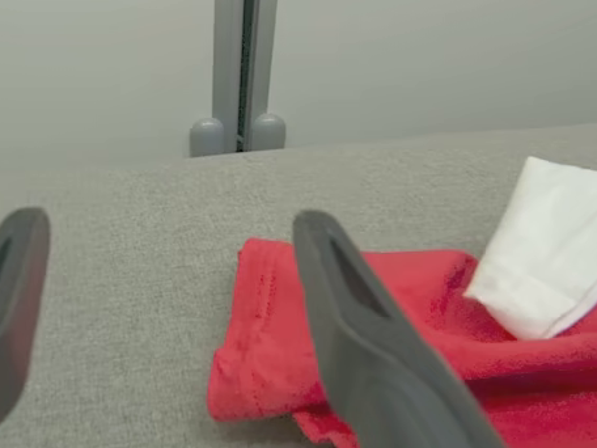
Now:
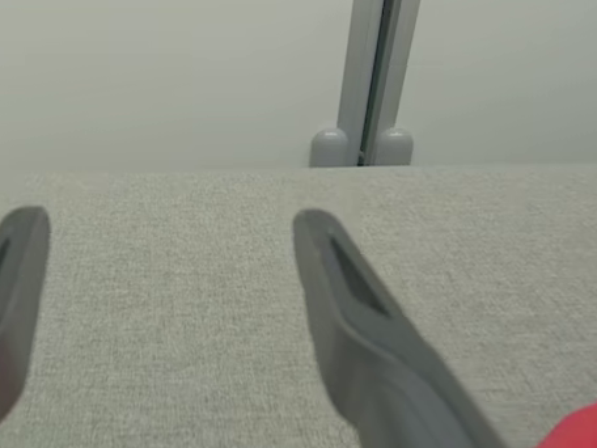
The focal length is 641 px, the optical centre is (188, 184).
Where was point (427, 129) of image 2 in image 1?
[298, 111]
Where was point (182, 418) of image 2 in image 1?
[12, 420]
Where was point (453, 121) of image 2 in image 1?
[321, 103]
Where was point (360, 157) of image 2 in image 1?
[239, 143]
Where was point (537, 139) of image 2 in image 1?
[400, 115]
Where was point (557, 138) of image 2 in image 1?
[418, 113]
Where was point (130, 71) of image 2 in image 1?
out of view
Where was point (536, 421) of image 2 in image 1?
hidden
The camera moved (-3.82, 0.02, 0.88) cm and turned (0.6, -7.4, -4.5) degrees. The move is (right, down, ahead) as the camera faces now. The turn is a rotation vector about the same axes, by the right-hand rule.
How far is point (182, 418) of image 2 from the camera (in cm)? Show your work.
Same point in image 1: (12, 420)
Lens distortion: small
Without the rotation = (12, 420) rotated by (-0.6, 7.4, 4.5) degrees = (80, 410)
Disparity in x = 80 - 182 = -102 px
Pixels from centre = 80 - 188 = -108 px
Depth = (focal length × move right - pixels from centre × move ahead) / disparity = (641 × (-3.82) - (-108) × 0.88) / (-102) = (-2448.62 - (-95.04)) / (-102) = -2353.58 / (-102) = 23.1 cm
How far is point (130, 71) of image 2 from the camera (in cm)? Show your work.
Same point in image 1: out of view, so can't triangulate
Depth ≈ 66.3 cm
